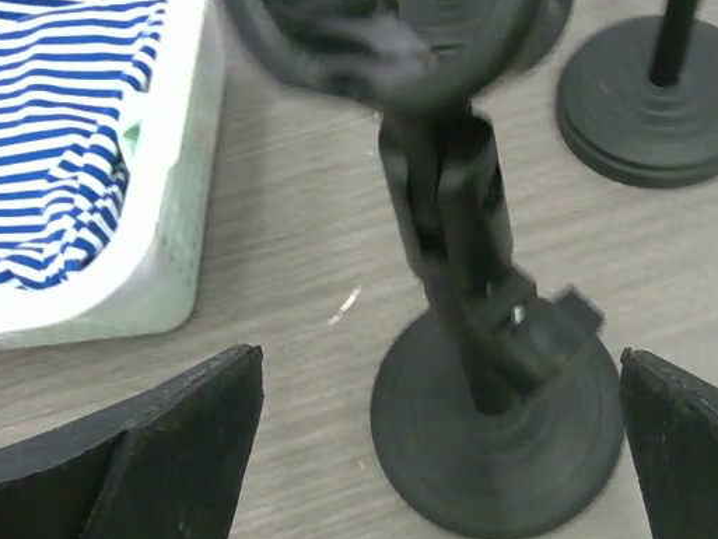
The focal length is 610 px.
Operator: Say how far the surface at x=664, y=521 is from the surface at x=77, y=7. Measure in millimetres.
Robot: About 372 millimetres
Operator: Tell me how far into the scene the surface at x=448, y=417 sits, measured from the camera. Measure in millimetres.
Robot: About 252 millimetres
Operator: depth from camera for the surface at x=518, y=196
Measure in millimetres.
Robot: About 313 millimetres
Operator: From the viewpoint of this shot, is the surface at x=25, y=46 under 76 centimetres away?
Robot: Yes
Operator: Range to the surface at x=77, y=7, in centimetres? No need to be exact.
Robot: About 35 centimetres
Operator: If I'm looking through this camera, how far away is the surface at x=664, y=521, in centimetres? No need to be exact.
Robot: About 11 centimetres
